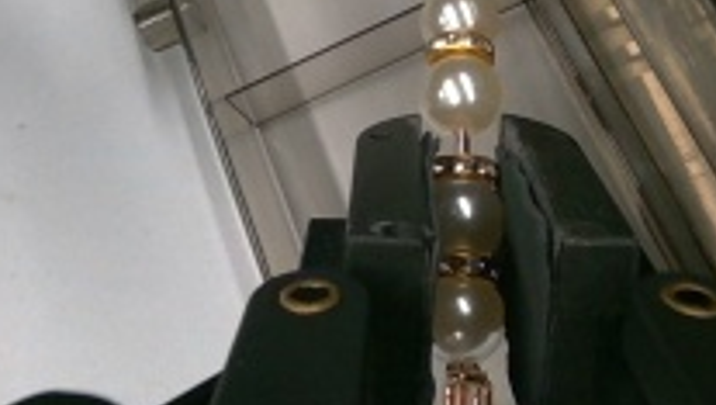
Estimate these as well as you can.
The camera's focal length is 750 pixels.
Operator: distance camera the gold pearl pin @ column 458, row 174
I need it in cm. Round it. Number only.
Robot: 9
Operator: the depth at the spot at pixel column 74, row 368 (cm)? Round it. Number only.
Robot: 16
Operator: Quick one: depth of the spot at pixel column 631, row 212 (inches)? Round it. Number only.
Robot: 6
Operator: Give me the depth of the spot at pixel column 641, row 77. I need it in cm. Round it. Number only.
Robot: 14
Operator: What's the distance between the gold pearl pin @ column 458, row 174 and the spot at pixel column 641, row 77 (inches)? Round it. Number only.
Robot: 3
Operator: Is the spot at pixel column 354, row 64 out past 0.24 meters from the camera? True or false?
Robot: false
